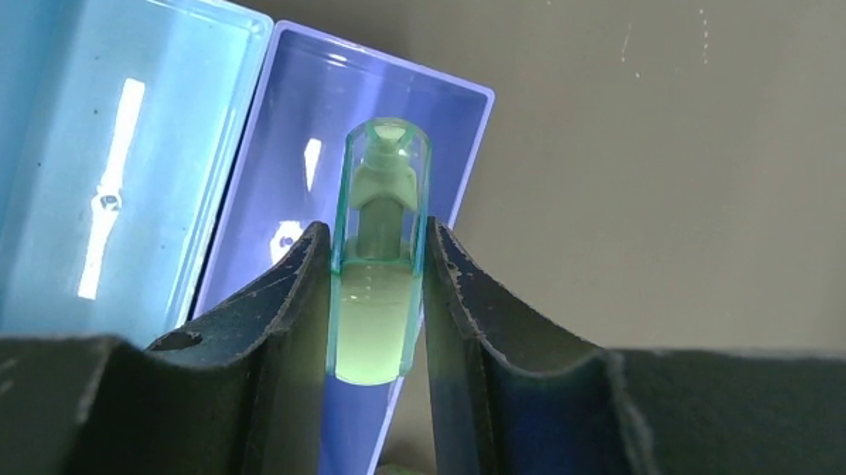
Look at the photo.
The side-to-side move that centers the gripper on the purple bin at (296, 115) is 0.036 metres left.
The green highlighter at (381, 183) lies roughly 0.018 metres from the fingertips.
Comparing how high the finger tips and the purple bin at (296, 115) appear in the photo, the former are lower.
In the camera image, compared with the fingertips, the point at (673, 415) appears lower.
